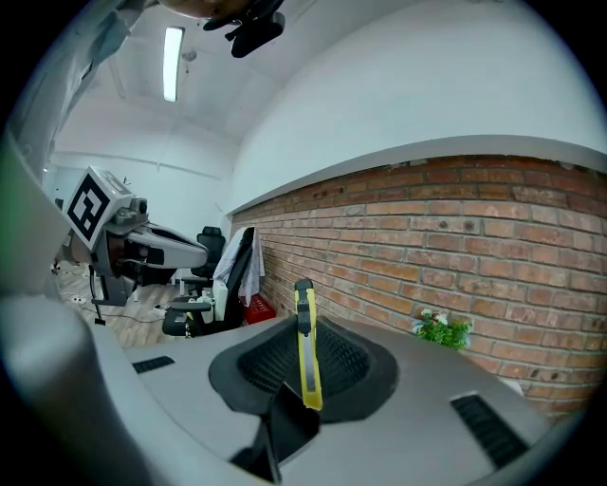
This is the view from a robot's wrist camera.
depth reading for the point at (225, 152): 2528mm
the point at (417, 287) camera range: 412mm
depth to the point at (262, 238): 1380mm
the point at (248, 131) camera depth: 2449mm
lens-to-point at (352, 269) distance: 620mm
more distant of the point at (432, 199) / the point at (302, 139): the point at (302, 139)
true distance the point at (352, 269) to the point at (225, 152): 3445mm
